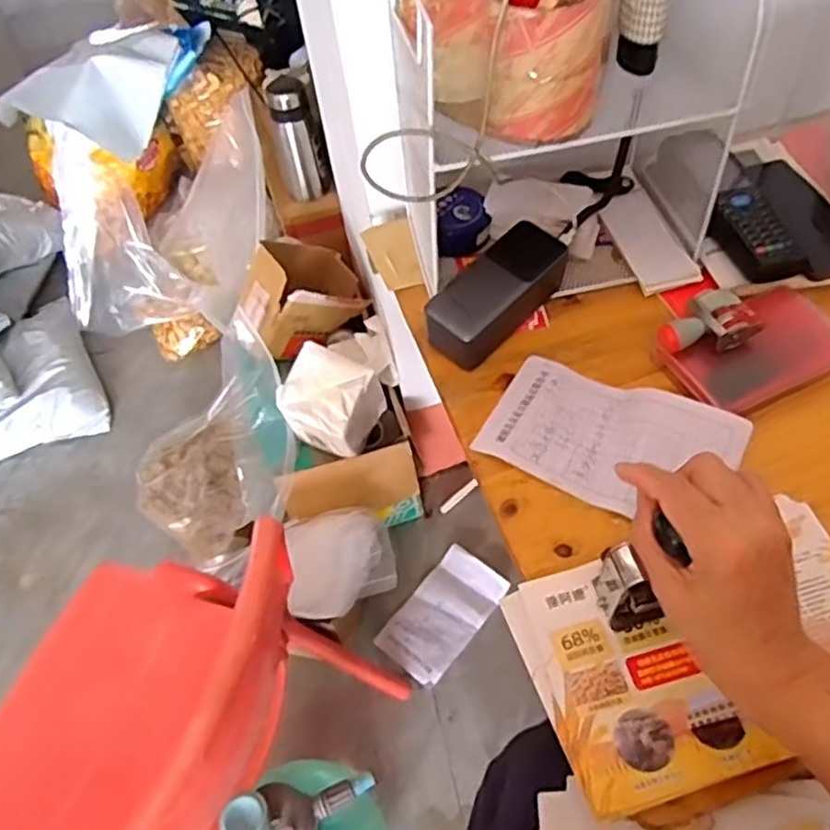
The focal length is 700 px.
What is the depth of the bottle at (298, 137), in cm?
108.9
